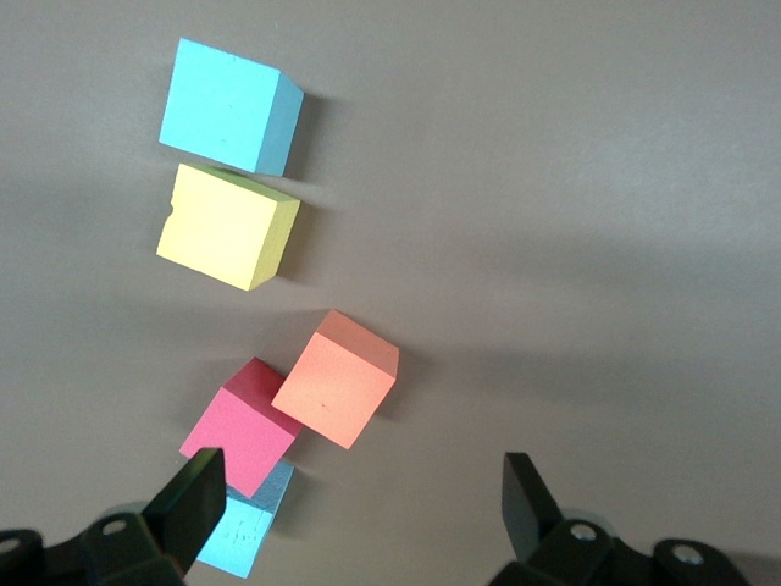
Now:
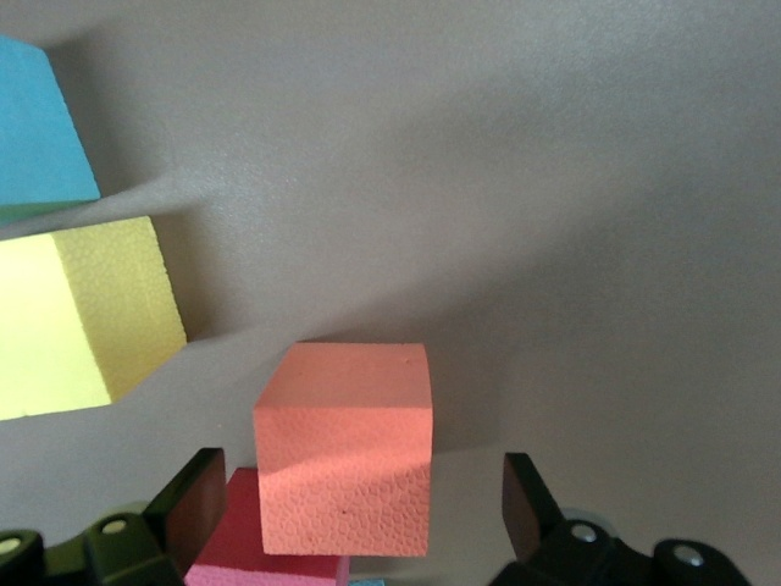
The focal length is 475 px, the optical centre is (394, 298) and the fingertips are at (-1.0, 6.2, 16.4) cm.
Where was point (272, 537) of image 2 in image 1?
[280, 398]
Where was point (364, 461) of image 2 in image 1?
[349, 386]
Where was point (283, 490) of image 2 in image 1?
[302, 377]
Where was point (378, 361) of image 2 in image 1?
[375, 344]
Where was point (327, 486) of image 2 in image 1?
[324, 388]
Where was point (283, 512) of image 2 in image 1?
[295, 388]
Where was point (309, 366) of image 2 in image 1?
[341, 326]
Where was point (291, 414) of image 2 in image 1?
[330, 344]
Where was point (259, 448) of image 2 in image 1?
[305, 351]
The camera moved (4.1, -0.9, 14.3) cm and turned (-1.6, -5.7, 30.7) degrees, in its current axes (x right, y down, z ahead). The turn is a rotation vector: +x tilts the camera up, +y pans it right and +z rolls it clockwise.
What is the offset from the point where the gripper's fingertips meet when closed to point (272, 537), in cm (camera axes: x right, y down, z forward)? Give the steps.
Same point in image 1: (280, 398)
Lens distortion: small
Corrected for the turn = (280, 398) rotated by (1.6, 5.7, -30.7) degrees = (389, 415)
Disparity in y = 415 - 537 = -122 px
Pixels from centre = 415 - 298 = 117 px
Depth = (focal length * move down - pixels from centre * move ahead) / disparity = (475 * (-0.9) - 117 * 14.3) / (-122) = (-427.5 - 1673.1) / (-122) = -2100.6 / (-122) = 17.2 cm
Right of the camera = (x - centre x) * depth / focal length = (272 - 394) * 17.2 / 475 = -4.4 cm
Down from the camera = (y - centre y) * depth / focal length = (537 - 298) * 17.2 / 475 = 8.7 cm
From the fingertips = (right, down, depth) - fingertips = (-4.4, 8.7, 17.2) - (-1.0, 6.2, 16.4) = (-3.4, 2.5, 0.8) cm
Between the fingers? no
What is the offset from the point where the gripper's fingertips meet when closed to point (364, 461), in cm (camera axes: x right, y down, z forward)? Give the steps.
Same point in image 1: (349, 386)
Lens distortion: small
Corrected for the turn = (349, 386) rotated by (1.6, 5.7, -30.7) degrees = (442, 371)
Disparity in y = 371 - 461 = -90 px
Pixels from centre = 371 - 298 = 73 px
Depth = (focal length * move down - pixels from centre * move ahead) / disparity = (475 * (-0.9) - 73 * 14.3) / (-90) = (-427.5 - 1043.9) / (-90) = -1471.4 / (-90) = 16.3 cm
Right of the camera = (x - centre x) * depth / focal length = (364 - 394) * 16.3 / 475 = -1.0 cm
Down from the camera = (y - centre y) * depth / focal length = (461 - 298) * 16.3 / 475 = 5.6 cm
From the fingertips = (right, down, depth) - fingertips = (-1.0, 5.6, 16.3) - (-1.0, 6.2, 16.4) = (0.0, -0.6, -0.1) cm
Between the fingers? yes
